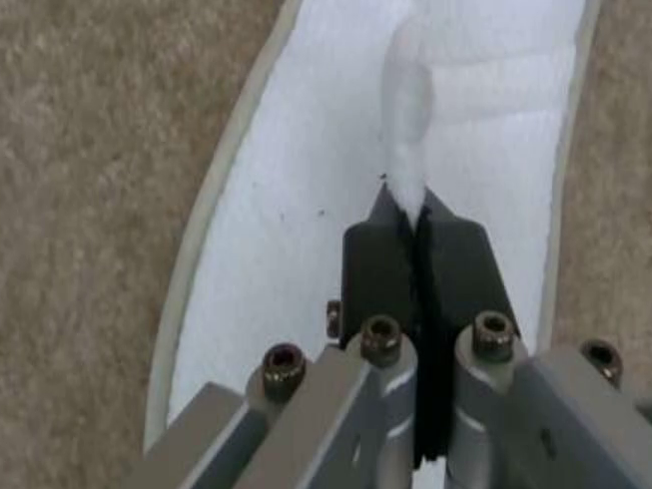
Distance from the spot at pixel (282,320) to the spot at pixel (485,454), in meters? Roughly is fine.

about 0.08 m

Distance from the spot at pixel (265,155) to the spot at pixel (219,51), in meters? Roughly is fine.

about 0.03 m

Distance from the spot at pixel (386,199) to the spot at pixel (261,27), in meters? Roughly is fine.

about 0.06 m

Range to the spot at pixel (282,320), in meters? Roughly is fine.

about 0.16 m

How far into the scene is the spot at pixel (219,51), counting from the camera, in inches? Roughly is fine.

about 6 in

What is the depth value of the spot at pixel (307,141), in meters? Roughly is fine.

about 0.16 m

